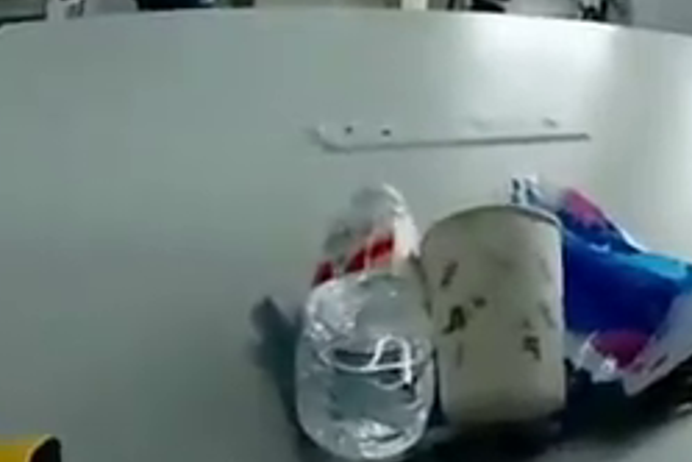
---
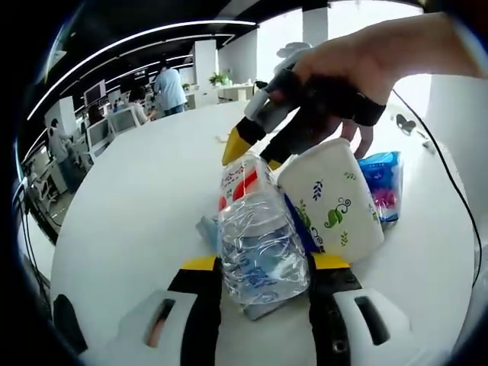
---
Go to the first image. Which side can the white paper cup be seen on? right
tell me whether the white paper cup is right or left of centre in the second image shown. right
